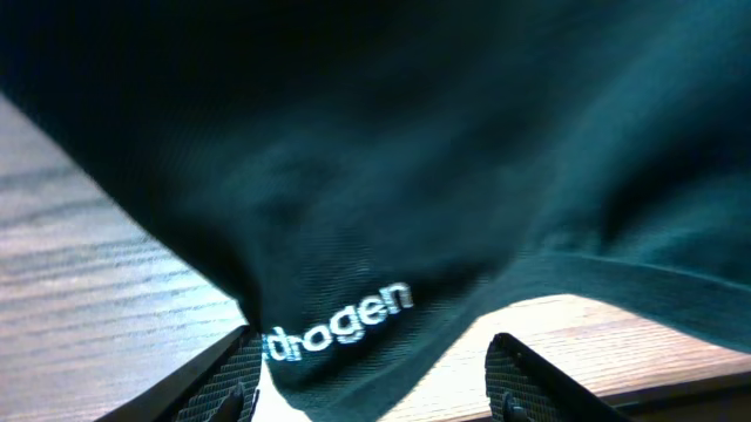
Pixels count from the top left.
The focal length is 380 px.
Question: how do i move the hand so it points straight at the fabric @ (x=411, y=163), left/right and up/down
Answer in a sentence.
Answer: I'd say 0.8 cm to the right and 4.6 cm up.

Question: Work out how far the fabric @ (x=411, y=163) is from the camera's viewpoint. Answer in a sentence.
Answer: I'd say 8.1 cm.

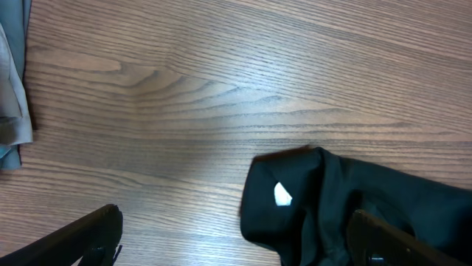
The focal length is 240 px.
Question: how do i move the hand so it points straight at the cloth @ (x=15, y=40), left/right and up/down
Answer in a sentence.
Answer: I'd say 22.4 cm to the left and 5.1 cm up.

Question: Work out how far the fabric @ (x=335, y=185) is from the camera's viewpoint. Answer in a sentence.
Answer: I'd say 31.4 cm.

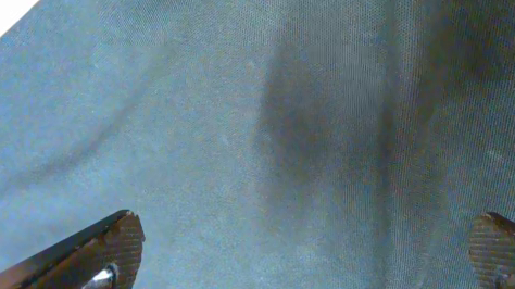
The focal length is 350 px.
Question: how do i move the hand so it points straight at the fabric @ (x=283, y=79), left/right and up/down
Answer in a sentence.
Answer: I'd say 1.0 cm to the left and 1.7 cm up.

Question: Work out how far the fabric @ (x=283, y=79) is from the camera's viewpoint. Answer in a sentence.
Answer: I'd say 14.8 cm.

